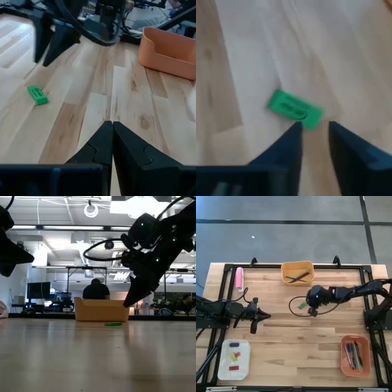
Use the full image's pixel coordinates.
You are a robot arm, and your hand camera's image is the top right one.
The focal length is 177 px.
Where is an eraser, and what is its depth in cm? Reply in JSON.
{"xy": [294, 108], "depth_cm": 16.1}
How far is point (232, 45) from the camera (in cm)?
18.5
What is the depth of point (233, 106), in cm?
16.6
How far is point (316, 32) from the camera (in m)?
0.190
